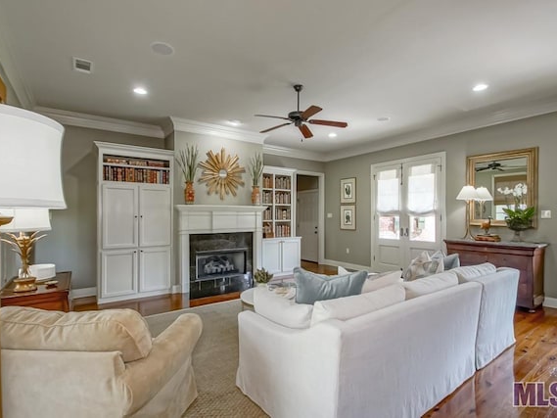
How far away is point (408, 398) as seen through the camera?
174 centimetres

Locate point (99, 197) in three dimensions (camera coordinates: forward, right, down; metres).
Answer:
(4.42, -2.54, -0.17)

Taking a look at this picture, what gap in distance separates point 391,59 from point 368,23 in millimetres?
666

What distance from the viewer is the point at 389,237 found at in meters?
6.09

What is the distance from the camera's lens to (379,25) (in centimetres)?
243

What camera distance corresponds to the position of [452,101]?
398 cm

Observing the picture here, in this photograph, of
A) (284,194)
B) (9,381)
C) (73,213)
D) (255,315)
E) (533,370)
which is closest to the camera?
(9,381)

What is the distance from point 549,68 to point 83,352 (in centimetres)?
449

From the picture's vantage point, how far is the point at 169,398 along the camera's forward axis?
66.6 inches

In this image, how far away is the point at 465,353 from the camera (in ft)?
7.15

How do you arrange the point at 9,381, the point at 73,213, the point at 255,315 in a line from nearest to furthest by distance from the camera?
the point at 9,381 → the point at 255,315 → the point at 73,213

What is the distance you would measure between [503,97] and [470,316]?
316cm

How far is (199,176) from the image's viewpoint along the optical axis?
201 inches

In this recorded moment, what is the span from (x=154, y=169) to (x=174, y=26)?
107 inches

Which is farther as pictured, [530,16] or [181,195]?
[181,195]

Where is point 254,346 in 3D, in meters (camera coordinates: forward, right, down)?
(1.92, -0.15, 0.87)

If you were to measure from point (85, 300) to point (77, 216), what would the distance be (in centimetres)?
127

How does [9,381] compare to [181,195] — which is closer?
[9,381]

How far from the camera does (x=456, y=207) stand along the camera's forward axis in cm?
497

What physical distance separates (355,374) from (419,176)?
4.86m

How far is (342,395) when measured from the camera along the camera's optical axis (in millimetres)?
1411

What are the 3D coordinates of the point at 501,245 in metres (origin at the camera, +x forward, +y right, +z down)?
(3.97, 3.02, 0.49)
